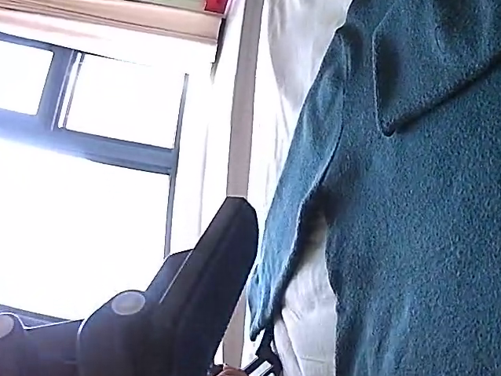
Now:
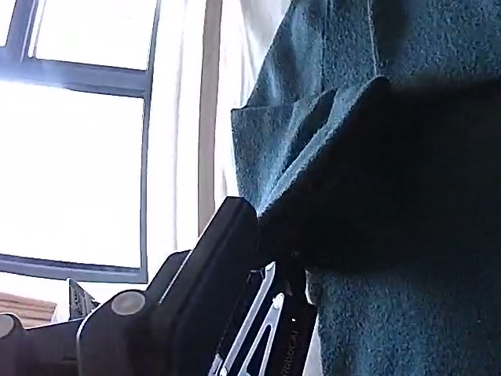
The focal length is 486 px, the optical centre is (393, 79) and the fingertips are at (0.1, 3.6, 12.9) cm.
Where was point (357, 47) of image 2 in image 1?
[367, 98]
